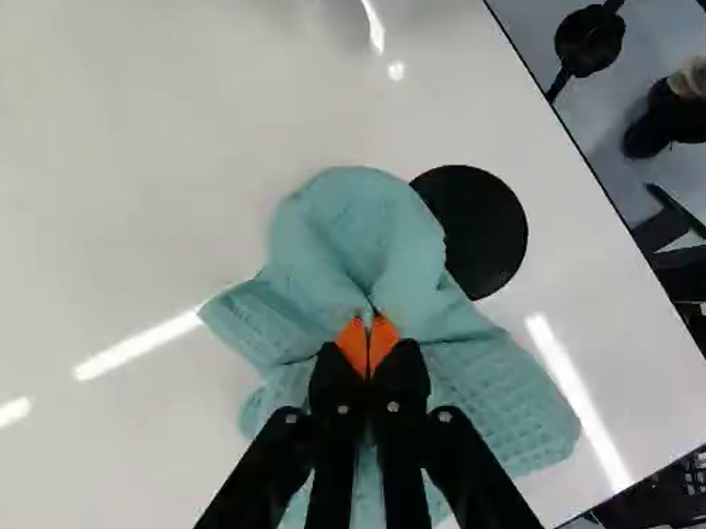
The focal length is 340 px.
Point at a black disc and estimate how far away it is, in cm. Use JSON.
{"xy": [477, 235], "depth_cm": 21.9}
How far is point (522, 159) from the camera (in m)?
0.224
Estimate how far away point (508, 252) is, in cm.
21.8
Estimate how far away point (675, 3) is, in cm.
100.6
